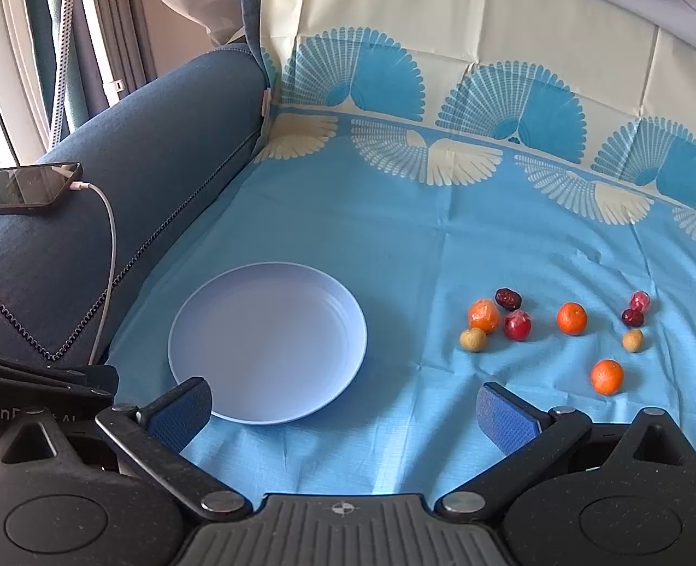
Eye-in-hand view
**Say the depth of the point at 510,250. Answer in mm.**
520 millimetres.

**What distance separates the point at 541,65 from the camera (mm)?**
573 millimetres.

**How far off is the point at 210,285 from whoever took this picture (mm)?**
439 millimetres.

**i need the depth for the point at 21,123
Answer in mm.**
818 millimetres.

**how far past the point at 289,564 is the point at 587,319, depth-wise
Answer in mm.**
370 millimetres.

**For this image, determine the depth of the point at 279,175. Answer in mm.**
638 millimetres.

